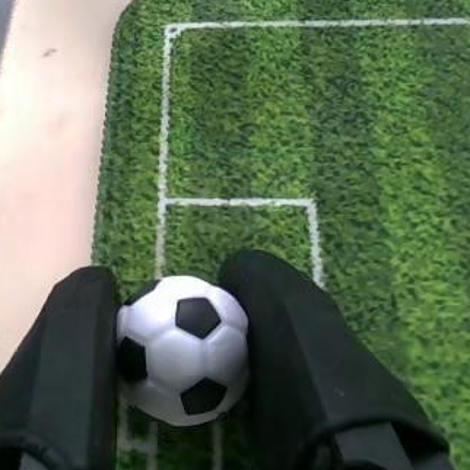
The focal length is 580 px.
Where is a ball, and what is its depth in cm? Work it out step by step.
Location: (184, 348)
Opposite edges: (182, 276), (182, 426)
Apparent size = 426 - 276 = 150 px
True size ≈ 2.2 cm
Distance from the camera = focal length × true size / apparent size = 580 × 2.2 / 150 = 8.5 cm
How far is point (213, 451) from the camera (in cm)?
9.7
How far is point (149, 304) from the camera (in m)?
0.083
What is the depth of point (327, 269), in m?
0.108
